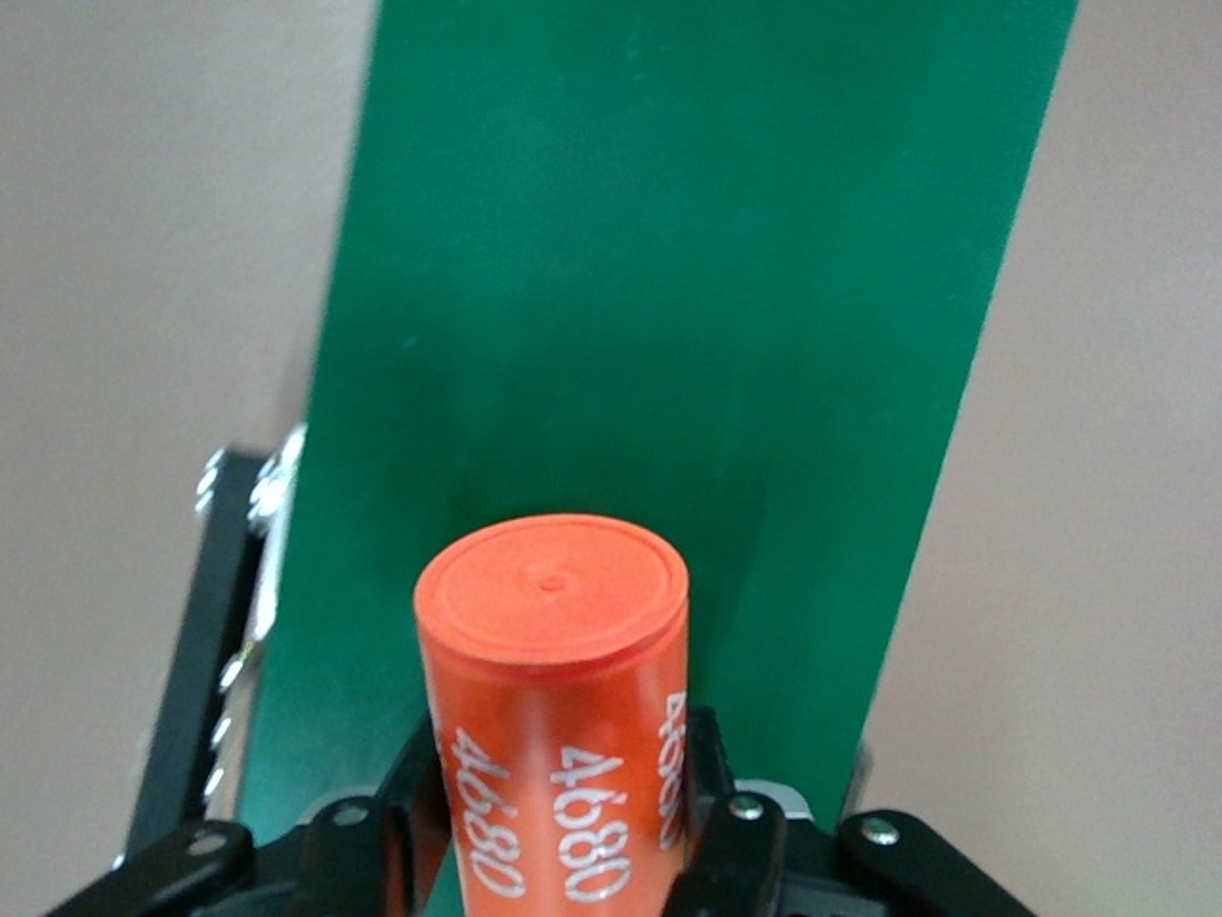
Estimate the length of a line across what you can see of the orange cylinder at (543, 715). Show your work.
Physical size ≈ 4.2 cm
Endpoints: (432, 715), (684, 715)
Size in the image = 684 − 432 = 252 px
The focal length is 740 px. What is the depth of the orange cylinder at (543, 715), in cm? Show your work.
Distance from the camera = focal length × physical size ÷ size in the image = 740 × 4.2 ÷ 252 = 12.3 cm
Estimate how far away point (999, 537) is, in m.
0.27
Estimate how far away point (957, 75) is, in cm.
16.0
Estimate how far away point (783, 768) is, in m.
0.19
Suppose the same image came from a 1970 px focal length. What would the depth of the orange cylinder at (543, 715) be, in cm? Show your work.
Distance from the camera = focal length × physical size ÷ size in the image = 1970 × 4.2 ÷ 252 = 32.8 cm
